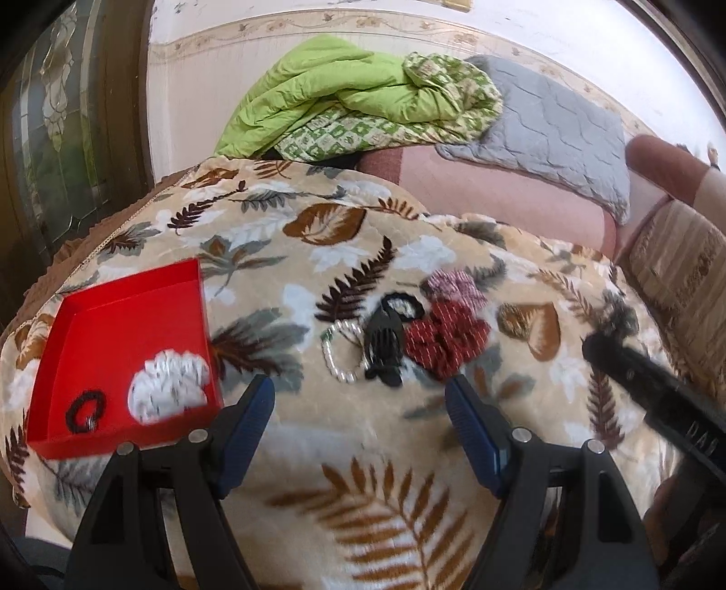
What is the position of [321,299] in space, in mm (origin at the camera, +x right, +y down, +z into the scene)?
(-49, -6, 350)

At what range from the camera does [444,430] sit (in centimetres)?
23.1

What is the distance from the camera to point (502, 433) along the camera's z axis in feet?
0.242

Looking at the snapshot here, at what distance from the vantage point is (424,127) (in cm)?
53.2

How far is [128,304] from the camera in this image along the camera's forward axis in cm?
28.0

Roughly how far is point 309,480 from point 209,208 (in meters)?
0.523

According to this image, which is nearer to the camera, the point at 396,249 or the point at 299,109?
the point at 396,249

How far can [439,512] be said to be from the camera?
16.8 cm

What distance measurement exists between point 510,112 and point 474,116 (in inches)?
4.42

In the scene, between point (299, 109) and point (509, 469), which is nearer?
point (509, 469)

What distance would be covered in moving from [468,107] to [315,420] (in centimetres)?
69.3

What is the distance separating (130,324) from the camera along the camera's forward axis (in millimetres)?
258

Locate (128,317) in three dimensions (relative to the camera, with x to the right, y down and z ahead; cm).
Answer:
(-29.7, 1.7, 26.6)

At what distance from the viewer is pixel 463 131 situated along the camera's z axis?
20.47 inches

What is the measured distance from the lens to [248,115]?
564mm

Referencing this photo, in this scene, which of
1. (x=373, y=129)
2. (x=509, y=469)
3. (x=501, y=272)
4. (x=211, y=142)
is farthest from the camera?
(x=211, y=142)

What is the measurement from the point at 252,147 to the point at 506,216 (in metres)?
0.650

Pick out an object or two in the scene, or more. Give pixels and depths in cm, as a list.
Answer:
- white wall (204, 113): 72.9 cm
- red box (135, 326): 25.8 cm
